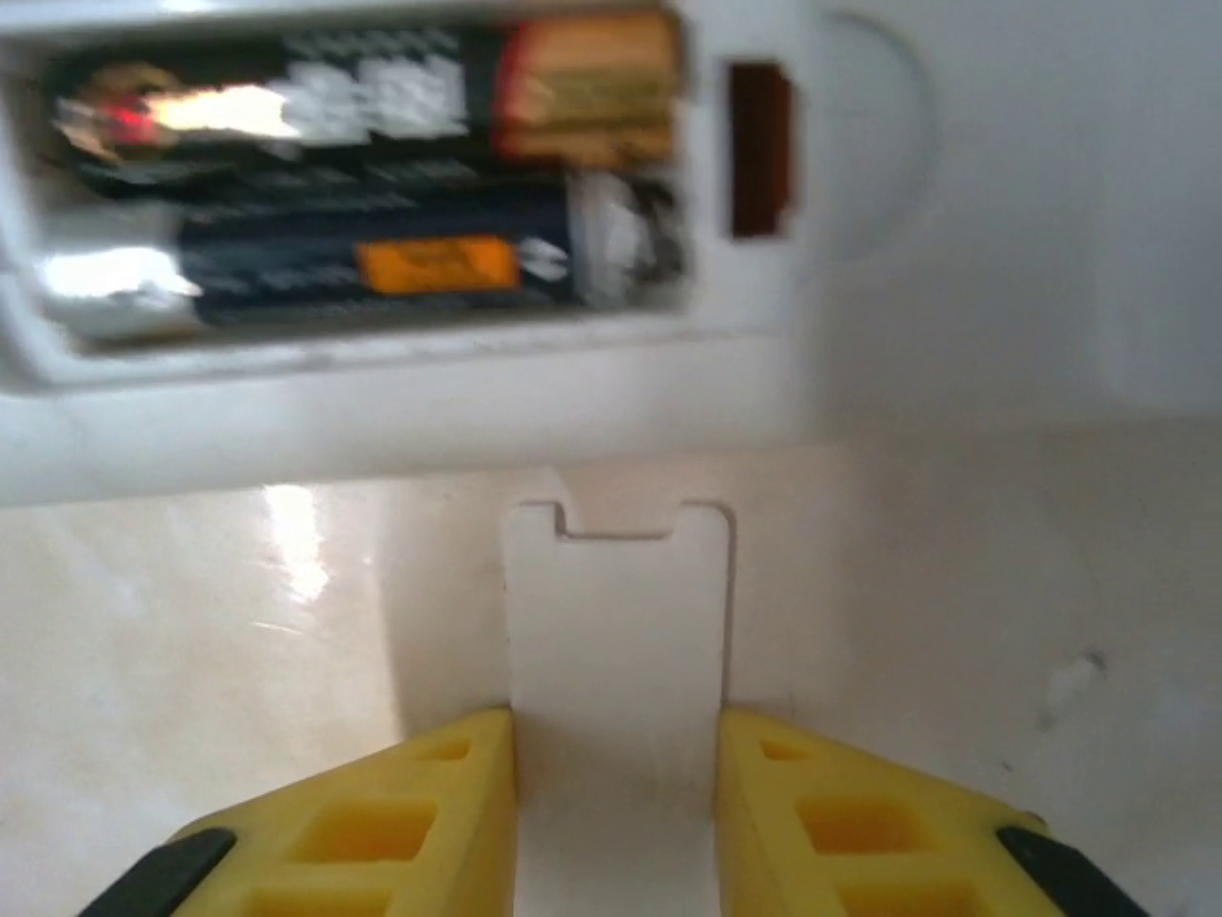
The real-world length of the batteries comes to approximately 4.6 cm.
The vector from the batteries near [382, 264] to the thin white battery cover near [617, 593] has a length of 4.6 cm.
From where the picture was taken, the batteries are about 5.4 cm away.
